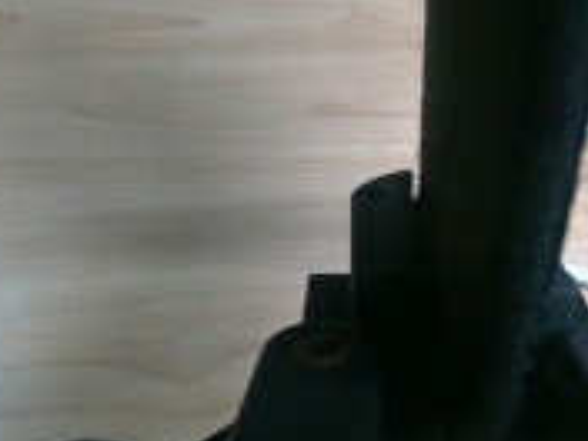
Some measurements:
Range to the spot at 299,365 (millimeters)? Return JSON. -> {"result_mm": 75}
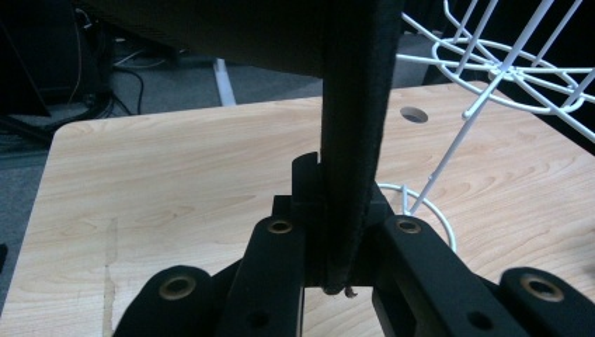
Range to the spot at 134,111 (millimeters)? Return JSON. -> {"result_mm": 1389}
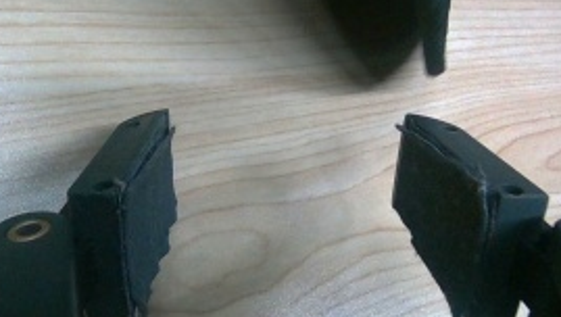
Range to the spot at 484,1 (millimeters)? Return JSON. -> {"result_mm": 209}
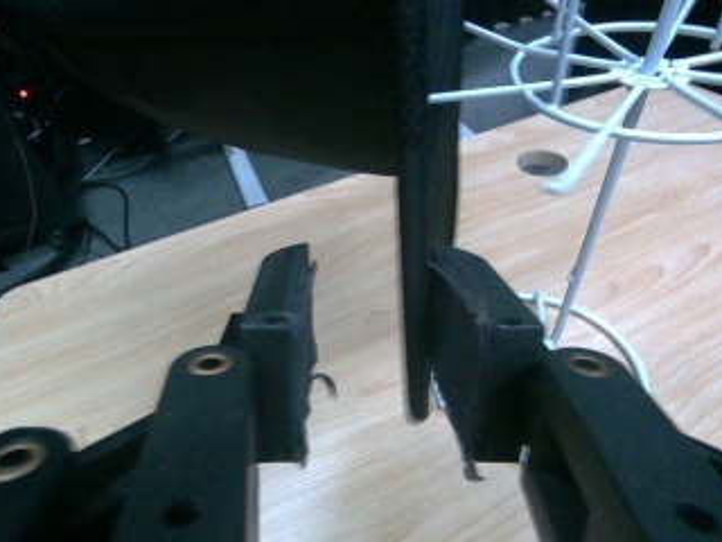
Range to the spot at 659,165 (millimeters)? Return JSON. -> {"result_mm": 491}
